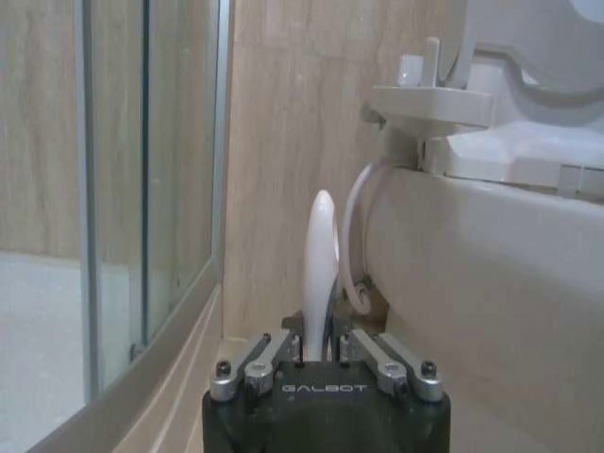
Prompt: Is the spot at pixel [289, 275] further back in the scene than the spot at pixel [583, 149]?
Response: Yes.

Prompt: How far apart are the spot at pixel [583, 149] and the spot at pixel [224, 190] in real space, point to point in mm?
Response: 699

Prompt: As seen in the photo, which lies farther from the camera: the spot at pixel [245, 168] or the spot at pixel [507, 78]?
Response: spot at pixel [245, 168]

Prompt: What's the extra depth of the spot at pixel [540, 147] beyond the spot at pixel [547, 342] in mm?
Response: 159

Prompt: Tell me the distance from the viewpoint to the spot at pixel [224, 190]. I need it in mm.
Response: 770

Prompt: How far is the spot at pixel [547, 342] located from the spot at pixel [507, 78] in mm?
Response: 309

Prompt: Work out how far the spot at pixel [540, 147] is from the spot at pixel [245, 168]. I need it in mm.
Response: 594

